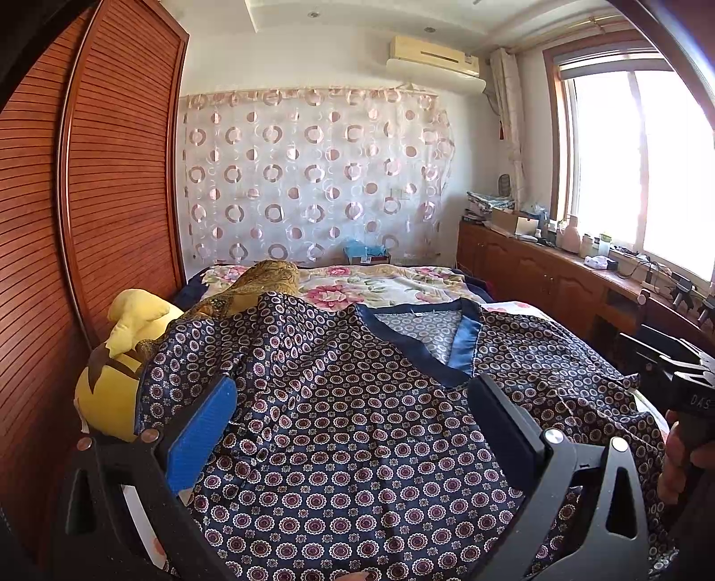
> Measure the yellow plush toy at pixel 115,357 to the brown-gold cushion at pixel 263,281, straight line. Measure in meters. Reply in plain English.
The yellow plush toy at pixel 115,357 and the brown-gold cushion at pixel 263,281 are 0.351 meters apart.
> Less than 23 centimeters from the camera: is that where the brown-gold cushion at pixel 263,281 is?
no
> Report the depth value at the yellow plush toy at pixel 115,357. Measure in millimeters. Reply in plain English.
In camera coordinates, the yellow plush toy at pixel 115,357 has a depth of 388 millimeters.
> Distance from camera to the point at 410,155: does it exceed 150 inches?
no
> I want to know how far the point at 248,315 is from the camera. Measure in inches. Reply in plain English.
In camera coordinates, the point at 248,315 has a depth of 14.7 inches.
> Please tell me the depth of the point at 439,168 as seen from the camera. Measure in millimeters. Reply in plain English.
The point at 439,168 is at a depth of 1986 millimeters.
